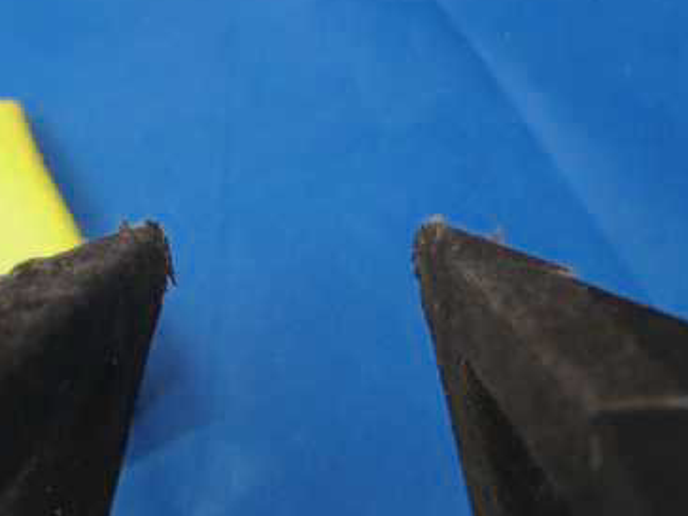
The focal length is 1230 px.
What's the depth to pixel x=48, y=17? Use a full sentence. From the viewpoint of this photo, pixel x=48, y=17 is 47.4 centimetres away.
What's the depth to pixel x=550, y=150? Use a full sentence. From the viewpoint of this photo, pixel x=550, y=150 is 42.0 centimetres away.
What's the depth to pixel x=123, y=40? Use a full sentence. From the viewpoint of this photo, pixel x=123, y=40 is 46.4 centimetres away.
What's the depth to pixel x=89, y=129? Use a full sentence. From the viewpoint of this photo, pixel x=89, y=129 is 43.5 centimetres away.
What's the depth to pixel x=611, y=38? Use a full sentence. From the viewpoint of this photo, pixel x=611, y=38 is 45.4 centimetres away.
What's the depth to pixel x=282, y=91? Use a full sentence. From the viewpoint of this photo, pixel x=282, y=91 is 44.4 centimetres away.
